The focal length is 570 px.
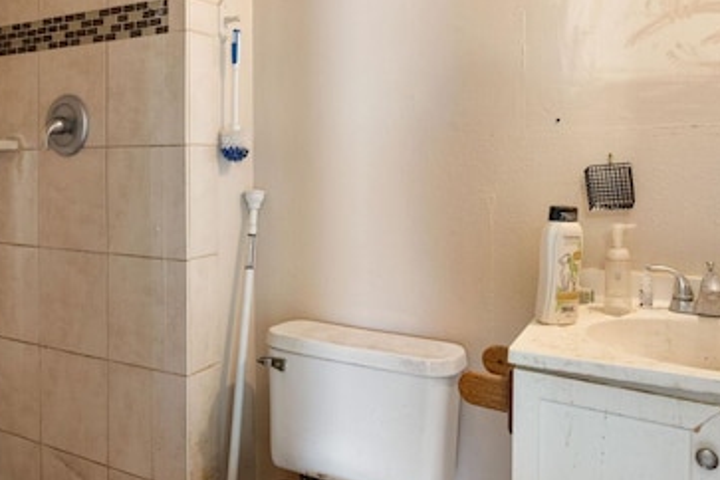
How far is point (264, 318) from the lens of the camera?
65.4 inches

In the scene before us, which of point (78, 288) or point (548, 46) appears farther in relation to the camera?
point (78, 288)

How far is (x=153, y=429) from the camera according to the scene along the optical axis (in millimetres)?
1505

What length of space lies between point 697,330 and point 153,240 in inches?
48.3

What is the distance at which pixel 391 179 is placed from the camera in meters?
1.46

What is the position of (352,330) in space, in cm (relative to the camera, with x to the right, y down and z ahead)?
(-2, 23, 149)

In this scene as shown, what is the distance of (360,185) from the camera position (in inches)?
59.1

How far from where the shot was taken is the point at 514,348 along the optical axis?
1015 millimetres

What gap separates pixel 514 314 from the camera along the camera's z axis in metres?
1.37

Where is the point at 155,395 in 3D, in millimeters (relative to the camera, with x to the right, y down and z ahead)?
(-522, 391, 1492)

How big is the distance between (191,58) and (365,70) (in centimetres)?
44

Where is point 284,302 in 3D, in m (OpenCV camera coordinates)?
(-0.21, 0.17, 1.63)

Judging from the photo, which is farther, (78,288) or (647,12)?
(78,288)

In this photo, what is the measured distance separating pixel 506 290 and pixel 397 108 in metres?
0.52

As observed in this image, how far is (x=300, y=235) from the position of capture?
1.59 m

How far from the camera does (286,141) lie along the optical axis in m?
1.58

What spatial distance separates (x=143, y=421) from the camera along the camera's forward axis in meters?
1.52

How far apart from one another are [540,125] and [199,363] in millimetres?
1016

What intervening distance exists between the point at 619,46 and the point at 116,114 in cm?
123

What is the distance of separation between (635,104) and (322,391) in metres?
0.95

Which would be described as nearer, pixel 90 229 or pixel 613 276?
pixel 613 276
